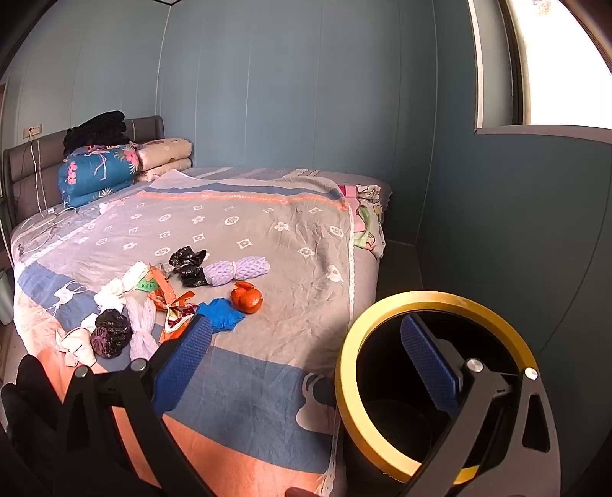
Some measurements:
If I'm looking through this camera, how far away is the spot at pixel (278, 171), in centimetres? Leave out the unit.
164
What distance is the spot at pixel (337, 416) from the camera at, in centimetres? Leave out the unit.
22
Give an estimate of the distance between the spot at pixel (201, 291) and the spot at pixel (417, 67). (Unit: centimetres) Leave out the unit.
182
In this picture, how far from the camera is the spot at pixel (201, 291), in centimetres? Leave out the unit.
41
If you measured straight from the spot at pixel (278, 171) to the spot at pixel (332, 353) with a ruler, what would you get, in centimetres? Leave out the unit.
154
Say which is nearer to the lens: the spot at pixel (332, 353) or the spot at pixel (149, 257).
spot at pixel (332, 353)
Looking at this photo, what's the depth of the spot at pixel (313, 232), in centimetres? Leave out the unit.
61
